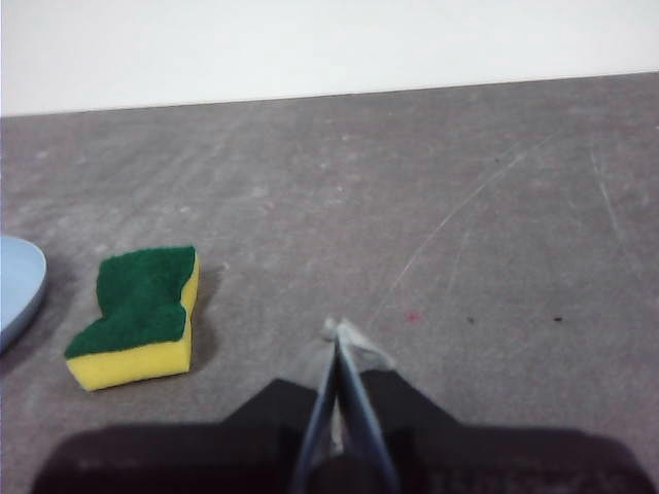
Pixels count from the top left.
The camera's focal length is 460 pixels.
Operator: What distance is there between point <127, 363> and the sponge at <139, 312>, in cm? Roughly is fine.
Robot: 3
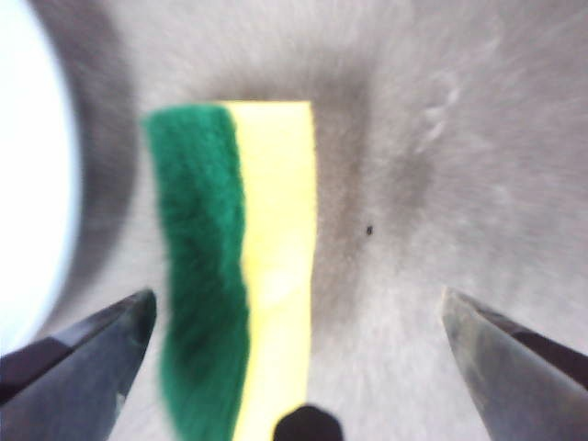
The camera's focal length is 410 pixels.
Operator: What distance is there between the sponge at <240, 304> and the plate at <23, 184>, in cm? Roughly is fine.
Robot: 10
